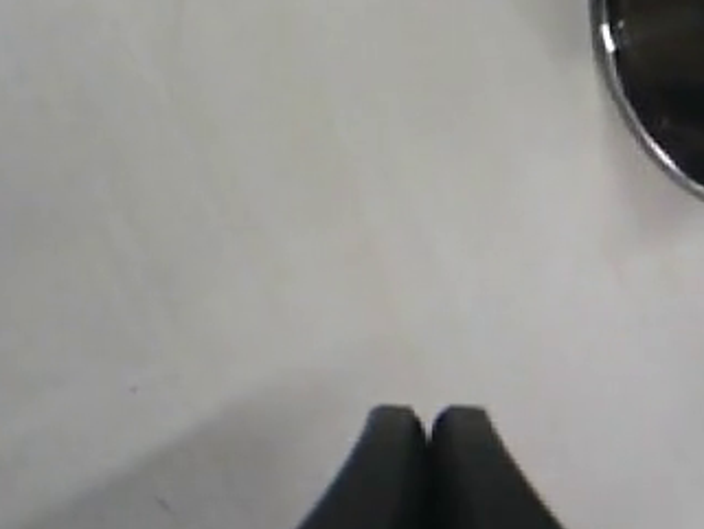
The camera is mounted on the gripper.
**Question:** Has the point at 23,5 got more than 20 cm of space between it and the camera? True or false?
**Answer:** False

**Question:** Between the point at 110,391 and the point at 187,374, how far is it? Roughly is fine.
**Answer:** Roughly 1 cm

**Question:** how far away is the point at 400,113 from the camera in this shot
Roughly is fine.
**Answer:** Roughly 16 cm

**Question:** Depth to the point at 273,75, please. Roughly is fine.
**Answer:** Roughly 14 cm

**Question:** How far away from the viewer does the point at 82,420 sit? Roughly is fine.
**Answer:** Roughly 14 cm

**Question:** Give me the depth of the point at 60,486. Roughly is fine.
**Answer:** Roughly 13 cm

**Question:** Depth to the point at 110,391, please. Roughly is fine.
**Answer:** Roughly 14 cm

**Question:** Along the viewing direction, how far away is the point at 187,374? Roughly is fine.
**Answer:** Roughly 14 cm

